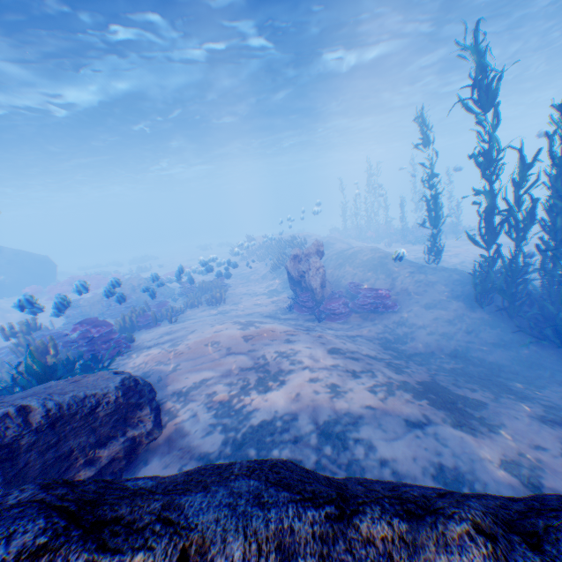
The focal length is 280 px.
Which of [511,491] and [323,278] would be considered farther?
[323,278]

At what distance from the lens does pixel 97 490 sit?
1430 millimetres

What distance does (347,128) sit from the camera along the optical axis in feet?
112

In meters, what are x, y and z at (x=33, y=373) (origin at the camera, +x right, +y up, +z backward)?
(-4.49, -1.68, -5.10)

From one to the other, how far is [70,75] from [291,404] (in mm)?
19304

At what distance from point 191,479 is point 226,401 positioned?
128 inches

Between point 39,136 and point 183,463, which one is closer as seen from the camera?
point 183,463

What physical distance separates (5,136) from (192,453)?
93.7 feet

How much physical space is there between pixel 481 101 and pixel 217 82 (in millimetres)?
15550

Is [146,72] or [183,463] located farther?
[146,72]

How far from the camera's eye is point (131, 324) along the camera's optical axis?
11.8 metres

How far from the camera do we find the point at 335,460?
3482mm

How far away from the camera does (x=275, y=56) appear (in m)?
15.7

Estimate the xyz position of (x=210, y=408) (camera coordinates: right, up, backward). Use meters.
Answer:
(-1.17, -2.13, -4.70)

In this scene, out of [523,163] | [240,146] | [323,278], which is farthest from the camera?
[240,146]

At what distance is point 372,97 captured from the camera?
81.1ft

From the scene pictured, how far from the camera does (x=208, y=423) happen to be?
4.40 metres

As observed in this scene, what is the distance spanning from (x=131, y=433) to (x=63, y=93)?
20.4m

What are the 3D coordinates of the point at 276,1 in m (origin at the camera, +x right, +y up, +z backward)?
(-0.18, 11.39, -11.49)

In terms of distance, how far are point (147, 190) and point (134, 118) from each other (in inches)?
1747

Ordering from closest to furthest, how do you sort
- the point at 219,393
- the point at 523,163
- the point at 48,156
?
the point at 219,393
the point at 523,163
the point at 48,156

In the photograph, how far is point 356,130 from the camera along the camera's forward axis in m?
35.9

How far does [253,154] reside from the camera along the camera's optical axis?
4125 centimetres
